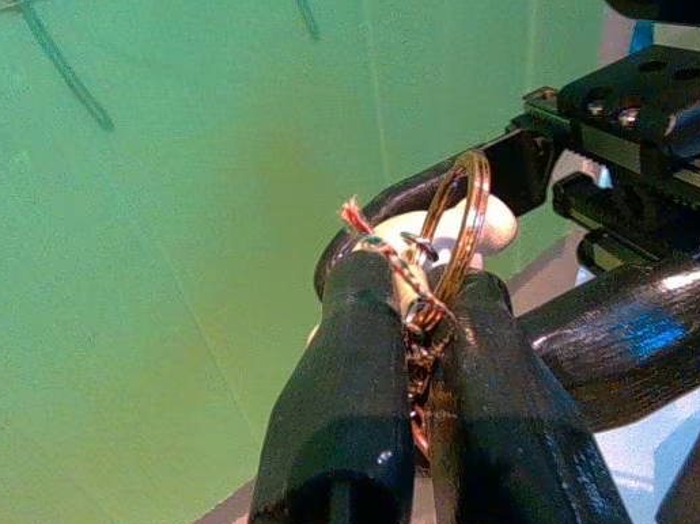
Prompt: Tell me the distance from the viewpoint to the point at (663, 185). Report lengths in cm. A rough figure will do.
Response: Looks like 11 cm.

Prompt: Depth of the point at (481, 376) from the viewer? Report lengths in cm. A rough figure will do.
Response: That's 7 cm.

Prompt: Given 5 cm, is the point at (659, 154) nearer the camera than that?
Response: nope

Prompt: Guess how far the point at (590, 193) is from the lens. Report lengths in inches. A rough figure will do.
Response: It's roughly 6 in from the lens.

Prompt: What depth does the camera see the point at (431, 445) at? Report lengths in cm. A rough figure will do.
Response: Its depth is about 8 cm.

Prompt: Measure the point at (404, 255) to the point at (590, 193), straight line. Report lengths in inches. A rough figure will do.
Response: About 3 in apart.

